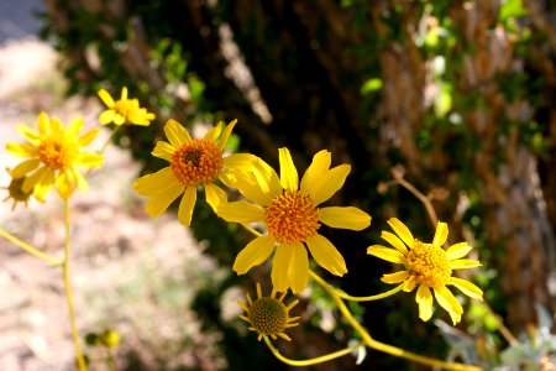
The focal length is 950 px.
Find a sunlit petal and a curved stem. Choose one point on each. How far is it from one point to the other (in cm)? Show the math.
Sunlit petal: at (326, 255), depth ≈ 21.9 cm
Curved stem: at (311, 360), depth ≈ 22.8 cm
Gap across the image ≈ 2.6 cm
Depth gap = 22.8 − 21.9 = 0.9 cm
Distance = √(gap across the image² + depth gap²) = √(2.6² + 0.9²) = 2.8 cm
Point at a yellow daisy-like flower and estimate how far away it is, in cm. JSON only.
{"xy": [293, 219], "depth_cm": 21.9}
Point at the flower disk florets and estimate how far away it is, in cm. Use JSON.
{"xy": [292, 218], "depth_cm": 21.9}
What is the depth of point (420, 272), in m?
0.222
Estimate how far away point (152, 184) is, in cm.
22.7
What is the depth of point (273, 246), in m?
0.222
